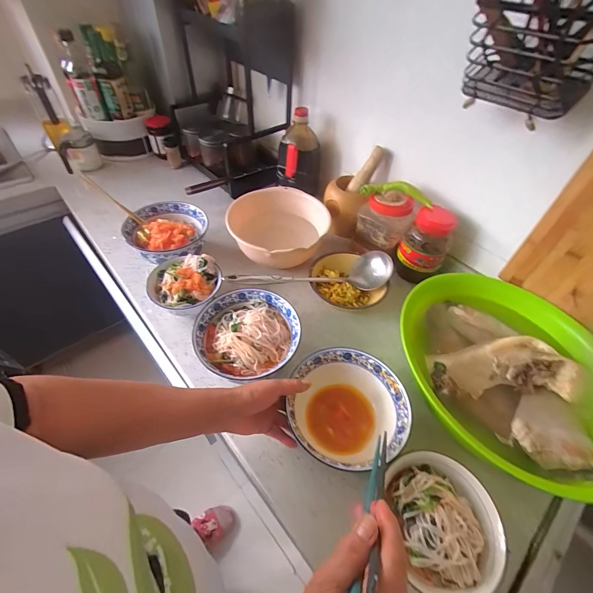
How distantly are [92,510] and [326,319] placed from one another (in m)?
0.496

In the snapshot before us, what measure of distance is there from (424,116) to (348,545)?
50.69 inches

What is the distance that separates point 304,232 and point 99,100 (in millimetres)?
663

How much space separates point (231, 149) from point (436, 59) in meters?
0.691

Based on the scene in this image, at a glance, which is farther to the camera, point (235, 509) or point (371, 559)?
point (235, 509)

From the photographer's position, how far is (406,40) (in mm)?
877

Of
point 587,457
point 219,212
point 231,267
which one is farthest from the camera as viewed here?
point 219,212

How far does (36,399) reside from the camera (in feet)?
0.949

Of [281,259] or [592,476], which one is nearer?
[592,476]

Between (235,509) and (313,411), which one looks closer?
(313,411)

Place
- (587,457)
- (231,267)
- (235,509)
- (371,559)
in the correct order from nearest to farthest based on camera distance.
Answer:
1. (371,559)
2. (587,457)
3. (231,267)
4. (235,509)

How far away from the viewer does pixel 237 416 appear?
39.7 cm

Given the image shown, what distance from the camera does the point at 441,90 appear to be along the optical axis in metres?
1.043

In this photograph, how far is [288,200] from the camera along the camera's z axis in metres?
0.727

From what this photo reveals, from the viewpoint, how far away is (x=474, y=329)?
552mm

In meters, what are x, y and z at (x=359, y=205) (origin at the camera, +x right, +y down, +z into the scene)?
(0.145, -0.208, 0.707)

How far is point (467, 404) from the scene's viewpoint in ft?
1.495

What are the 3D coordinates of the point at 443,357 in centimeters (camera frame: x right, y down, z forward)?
(23.7, 9.9, 50.0)

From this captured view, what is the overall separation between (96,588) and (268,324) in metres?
0.371

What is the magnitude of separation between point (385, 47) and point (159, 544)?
3.790 feet

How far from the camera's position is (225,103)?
91.4 cm

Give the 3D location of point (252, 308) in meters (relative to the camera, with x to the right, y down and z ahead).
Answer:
(-0.079, 0.022, 0.553)

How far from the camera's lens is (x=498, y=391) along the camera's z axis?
491 mm
